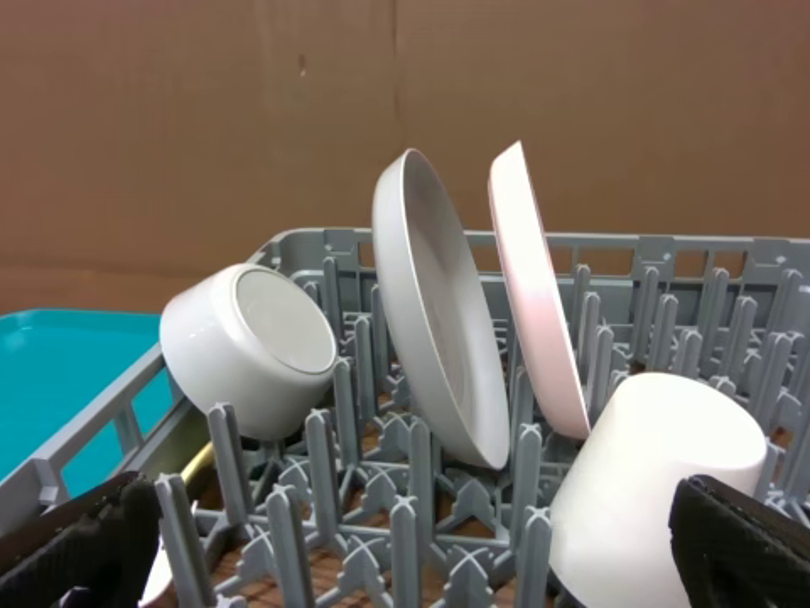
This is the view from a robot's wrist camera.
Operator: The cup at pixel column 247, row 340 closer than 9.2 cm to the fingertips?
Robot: No
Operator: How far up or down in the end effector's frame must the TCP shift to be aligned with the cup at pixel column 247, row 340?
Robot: Down by 7.5 cm
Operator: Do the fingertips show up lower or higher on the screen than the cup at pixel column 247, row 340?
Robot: Lower
